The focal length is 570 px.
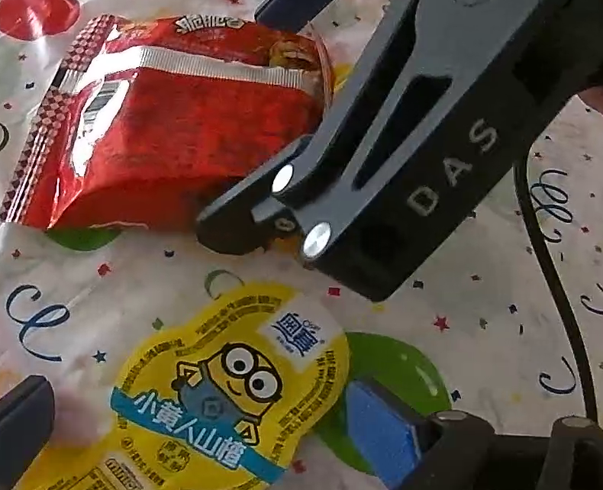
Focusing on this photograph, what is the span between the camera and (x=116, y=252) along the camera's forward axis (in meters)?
0.180

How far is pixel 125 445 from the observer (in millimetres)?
143

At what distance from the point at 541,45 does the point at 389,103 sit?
33mm

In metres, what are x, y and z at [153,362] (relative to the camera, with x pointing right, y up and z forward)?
(-0.041, -0.033, 0.156)

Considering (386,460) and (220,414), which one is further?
(220,414)

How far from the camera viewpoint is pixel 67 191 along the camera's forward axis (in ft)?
0.560

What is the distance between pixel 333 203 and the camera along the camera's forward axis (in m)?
0.118

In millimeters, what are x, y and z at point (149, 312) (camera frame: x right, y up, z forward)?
(-47, -21, 172)

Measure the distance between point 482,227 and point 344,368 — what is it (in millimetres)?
86

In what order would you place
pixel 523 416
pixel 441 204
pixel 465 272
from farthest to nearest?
pixel 465 272, pixel 523 416, pixel 441 204

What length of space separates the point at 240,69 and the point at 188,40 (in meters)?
0.022

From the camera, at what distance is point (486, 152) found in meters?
0.103

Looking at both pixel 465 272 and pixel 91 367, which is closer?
pixel 91 367

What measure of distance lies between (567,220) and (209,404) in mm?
169

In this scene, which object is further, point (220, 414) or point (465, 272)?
point (465, 272)

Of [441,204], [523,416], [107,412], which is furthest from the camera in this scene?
[523,416]

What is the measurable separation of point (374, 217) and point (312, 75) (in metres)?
0.105

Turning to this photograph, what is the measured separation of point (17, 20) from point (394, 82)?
19.7cm

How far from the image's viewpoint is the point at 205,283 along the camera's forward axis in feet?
0.596

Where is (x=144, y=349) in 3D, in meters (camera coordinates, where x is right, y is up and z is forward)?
(-0.044, -0.030, 0.157)

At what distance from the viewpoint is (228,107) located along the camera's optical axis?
17.9cm

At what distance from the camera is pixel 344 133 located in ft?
0.407

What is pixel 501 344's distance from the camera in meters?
0.193
